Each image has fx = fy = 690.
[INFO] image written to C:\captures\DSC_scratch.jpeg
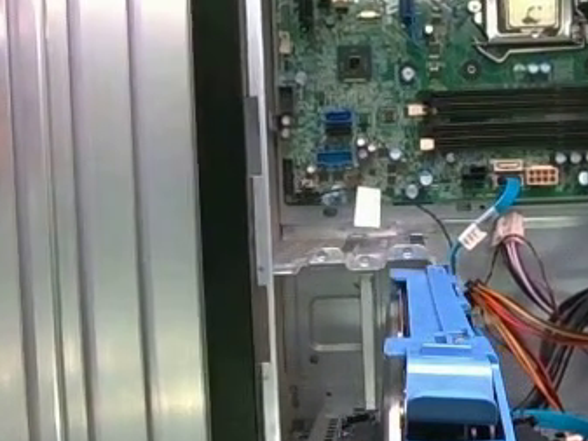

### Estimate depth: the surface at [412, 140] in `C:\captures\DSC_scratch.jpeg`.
around 16.7in

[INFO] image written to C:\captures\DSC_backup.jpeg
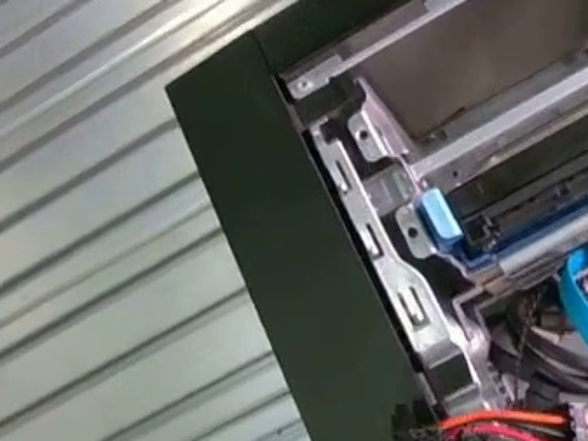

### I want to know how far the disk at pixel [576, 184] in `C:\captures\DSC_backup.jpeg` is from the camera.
around 7.9in

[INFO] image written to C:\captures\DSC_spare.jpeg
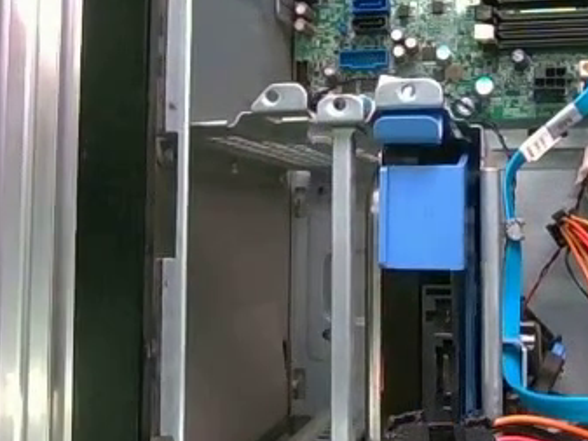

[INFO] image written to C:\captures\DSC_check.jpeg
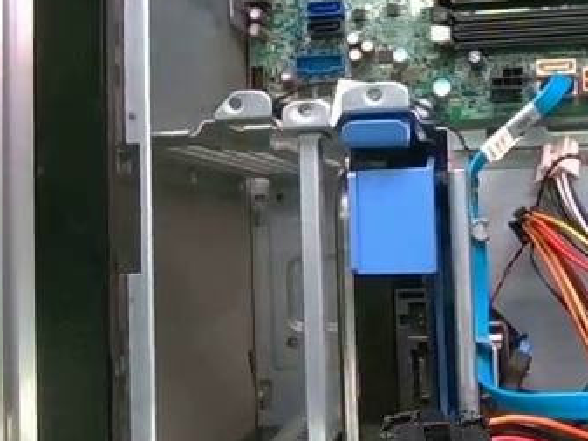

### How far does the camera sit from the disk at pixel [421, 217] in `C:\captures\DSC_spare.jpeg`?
around 6.8in

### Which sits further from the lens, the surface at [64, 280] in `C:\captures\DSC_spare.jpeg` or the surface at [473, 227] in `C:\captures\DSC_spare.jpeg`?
the surface at [64, 280] in `C:\captures\DSC_spare.jpeg`

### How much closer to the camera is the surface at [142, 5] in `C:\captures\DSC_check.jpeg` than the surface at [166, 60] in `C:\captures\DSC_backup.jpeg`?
11.1in

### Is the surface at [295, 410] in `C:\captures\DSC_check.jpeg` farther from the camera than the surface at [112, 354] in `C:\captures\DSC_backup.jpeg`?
no

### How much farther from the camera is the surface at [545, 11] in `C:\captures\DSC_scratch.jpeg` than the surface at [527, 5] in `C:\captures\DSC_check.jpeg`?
4.1in

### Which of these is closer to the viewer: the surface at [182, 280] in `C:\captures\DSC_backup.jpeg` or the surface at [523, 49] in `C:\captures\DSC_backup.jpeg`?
the surface at [523, 49] in `C:\captures\DSC_backup.jpeg`

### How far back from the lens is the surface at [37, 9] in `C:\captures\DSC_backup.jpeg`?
around 20.0in

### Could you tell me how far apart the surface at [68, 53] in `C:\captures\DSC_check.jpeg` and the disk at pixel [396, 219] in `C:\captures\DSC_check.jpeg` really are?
around 3.6in

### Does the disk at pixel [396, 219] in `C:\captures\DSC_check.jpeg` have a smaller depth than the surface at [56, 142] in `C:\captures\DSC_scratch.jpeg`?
yes

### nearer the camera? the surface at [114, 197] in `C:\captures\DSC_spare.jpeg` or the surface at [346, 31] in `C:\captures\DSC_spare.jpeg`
the surface at [114, 197] in `C:\captures\DSC_spare.jpeg`

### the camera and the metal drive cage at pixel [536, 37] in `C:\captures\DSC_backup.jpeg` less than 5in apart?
no

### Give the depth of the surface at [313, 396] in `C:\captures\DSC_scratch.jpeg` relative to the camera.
around 18.1in

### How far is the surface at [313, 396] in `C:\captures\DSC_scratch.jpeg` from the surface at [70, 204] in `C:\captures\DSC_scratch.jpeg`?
around 8.0in

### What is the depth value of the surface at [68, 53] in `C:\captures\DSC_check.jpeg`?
around 6.9in

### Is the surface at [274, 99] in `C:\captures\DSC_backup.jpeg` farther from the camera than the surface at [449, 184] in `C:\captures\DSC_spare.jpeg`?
yes

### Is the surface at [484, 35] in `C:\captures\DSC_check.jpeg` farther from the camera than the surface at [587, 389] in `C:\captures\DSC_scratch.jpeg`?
no

